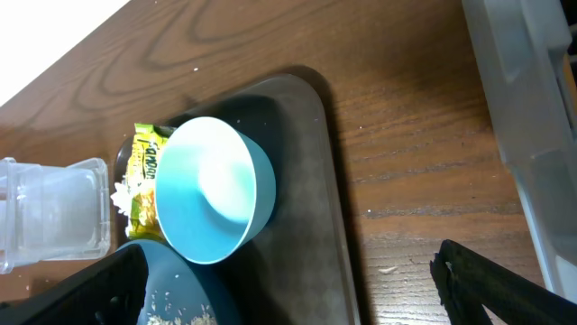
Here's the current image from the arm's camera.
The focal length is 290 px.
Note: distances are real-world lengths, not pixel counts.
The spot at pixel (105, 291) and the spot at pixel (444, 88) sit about 8 inches from each other.
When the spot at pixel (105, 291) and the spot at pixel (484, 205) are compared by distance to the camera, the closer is the spot at pixel (105, 291).
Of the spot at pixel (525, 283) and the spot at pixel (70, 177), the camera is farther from the spot at pixel (70, 177).
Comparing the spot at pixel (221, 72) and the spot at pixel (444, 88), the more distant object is the spot at pixel (221, 72).
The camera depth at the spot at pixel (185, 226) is 11 inches.
